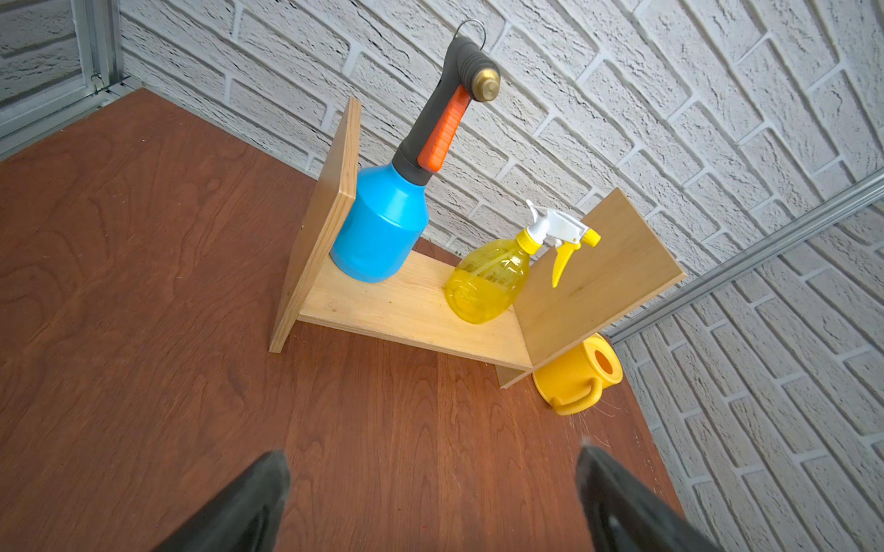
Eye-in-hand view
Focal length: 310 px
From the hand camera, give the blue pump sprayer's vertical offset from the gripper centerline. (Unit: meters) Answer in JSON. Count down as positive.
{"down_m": -0.004}
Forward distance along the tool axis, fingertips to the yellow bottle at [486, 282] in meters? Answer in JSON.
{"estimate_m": 0.296}
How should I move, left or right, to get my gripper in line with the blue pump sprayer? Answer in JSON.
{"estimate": "left"}
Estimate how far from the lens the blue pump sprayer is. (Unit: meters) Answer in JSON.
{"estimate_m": 0.310}
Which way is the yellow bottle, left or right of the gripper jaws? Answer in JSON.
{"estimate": "right"}
